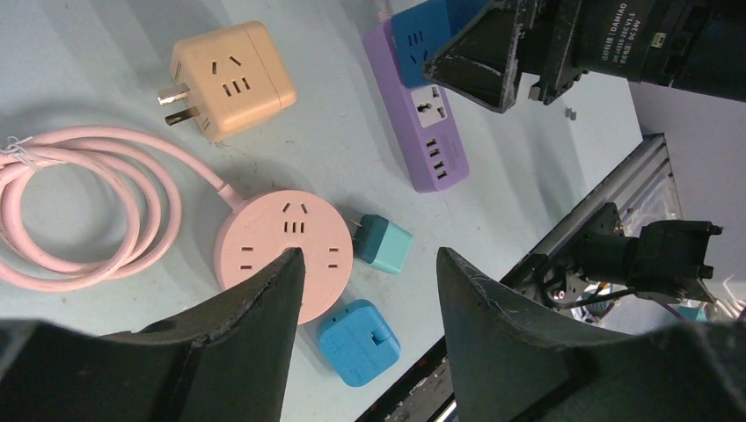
- To centre the beige cube socket at (234, 87) by extending the frame, which side should I extend, left or right?
- Left
- Which direction, as seen by the camera, would carry the blue cube socket at (358, 343) toward the beige cube socket at (234, 87) rather than away from it: left or right?
- Left
